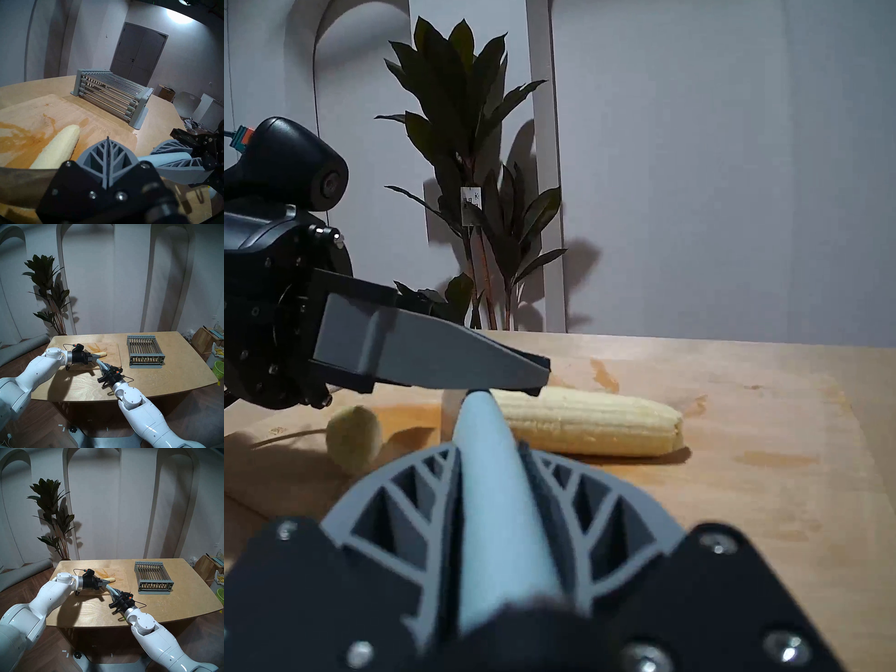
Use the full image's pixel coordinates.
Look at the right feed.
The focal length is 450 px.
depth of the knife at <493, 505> From where the picture was taken, the knife at <493, 505> is about 8.6 cm away.
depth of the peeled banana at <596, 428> From where the picture was taken, the peeled banana at <596, 428> is about 20.8 cm away.
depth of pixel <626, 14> From where the picture was taken, pixel <626, 14> is about 143.7 cm away.
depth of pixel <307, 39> From where the picture was taken, pixel <307, 39> is about 188.4 cm away.
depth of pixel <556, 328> From where the picture was taken, pixel <556, 328> is about 169.5 cm away.
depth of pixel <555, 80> From where the picture was taken, pixel <555, 80> is about 158.4 cm away.
